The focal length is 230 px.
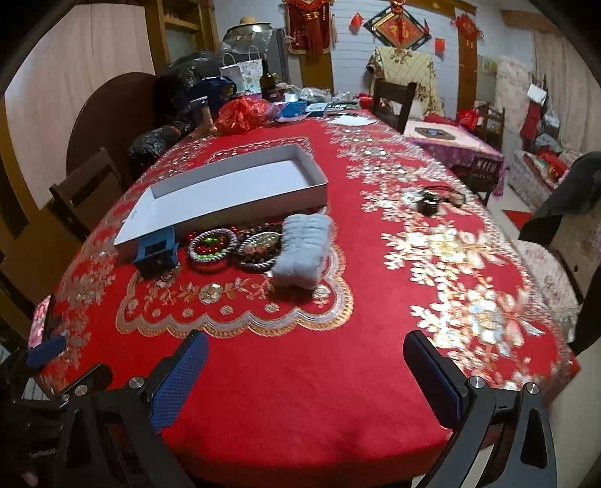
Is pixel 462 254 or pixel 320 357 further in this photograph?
pixel 462 254

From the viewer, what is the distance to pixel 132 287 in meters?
0.251

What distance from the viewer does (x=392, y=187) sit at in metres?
0.342

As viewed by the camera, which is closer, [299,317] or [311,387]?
[311,387]

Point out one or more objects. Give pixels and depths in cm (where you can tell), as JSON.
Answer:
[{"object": "pale wall", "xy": [349, 48]}, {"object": "long worktop", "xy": [338, 375], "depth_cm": 16.3}, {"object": "round brown tabletop", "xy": [108, 116]}, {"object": "diamond-shaped framed plaque", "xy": [394, 27]}]

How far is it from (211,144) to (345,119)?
0.482m

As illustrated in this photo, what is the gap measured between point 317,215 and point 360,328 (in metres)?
0.123

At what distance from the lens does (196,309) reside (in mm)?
219

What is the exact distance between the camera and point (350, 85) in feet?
7.036

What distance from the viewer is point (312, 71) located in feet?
6.530

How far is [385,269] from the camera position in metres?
0.229

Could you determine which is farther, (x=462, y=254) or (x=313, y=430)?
(x=462, y=254)

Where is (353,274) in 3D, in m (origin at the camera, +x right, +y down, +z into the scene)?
(0.051, 0.008, 0.229)

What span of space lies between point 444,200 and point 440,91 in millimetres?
3179

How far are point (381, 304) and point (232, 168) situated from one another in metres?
0.402

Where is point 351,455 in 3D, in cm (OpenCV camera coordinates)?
(3.4, 13.1, 11.9)

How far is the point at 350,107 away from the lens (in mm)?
889

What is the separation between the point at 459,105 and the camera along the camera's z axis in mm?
2056
